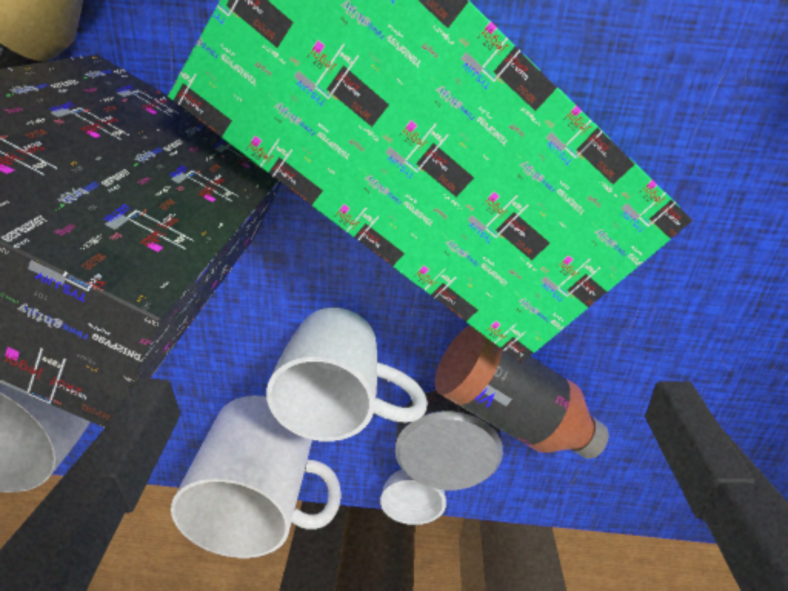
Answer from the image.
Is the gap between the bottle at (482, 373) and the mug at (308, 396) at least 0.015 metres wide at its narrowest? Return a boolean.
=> False
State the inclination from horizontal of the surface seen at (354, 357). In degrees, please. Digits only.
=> 89
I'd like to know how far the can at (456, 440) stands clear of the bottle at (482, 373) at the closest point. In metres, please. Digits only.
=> 0.005
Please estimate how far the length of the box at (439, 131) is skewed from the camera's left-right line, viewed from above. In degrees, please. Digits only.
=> 39
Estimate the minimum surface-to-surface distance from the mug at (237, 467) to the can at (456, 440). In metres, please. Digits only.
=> 0.054
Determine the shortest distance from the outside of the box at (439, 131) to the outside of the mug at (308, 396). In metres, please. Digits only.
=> 0.071
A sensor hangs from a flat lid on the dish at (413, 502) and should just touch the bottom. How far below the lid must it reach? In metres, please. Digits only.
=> 0.016
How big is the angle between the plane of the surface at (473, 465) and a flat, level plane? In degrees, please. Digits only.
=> 0
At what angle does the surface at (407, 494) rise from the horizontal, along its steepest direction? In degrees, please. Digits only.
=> 1
